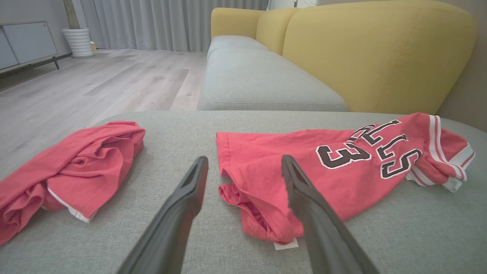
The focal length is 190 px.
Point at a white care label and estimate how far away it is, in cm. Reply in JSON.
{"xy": [279, 246], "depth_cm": 19.6}
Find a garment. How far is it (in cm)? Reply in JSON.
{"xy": [71, 177], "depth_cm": 21.5}
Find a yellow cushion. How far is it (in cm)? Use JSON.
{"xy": [384, 50], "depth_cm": 59.3}
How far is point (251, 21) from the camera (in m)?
2.485
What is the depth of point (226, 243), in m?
0.195
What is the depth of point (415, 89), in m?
0.604
